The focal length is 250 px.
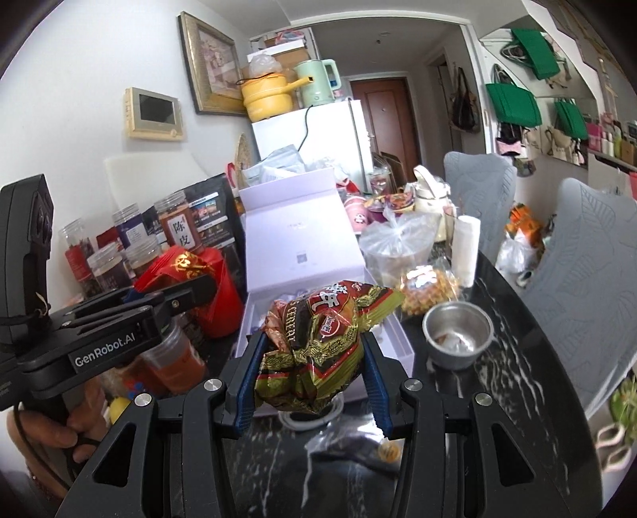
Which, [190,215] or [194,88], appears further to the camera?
[194,88]

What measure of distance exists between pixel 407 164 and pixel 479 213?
3.435m

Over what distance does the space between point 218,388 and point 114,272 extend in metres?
0.340

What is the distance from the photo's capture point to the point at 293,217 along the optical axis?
526 millimetres

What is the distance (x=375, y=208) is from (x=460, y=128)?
1957 millimetres

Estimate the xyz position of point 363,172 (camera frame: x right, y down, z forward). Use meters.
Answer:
(0.234, -0.463, 1.056)

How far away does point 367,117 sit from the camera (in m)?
3.232

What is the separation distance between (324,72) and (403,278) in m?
1.040

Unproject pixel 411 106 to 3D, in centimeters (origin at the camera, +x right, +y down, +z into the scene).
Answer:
(150.6, -253.3, 290.1)

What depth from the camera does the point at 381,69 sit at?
2.587m

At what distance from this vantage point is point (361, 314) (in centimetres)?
11.6

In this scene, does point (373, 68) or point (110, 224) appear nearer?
point (110, 224)

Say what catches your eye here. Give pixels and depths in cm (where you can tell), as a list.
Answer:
- steel cup (458, 335): 30.4 cm
- crumpled cereal bag (319, 343): 9.9 cm
- table (518, 399)

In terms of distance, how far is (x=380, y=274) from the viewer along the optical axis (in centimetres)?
43.1

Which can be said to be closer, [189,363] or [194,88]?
[189,363]

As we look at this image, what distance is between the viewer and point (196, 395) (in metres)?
0.068

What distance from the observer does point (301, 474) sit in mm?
201

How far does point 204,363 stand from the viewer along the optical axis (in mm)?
355
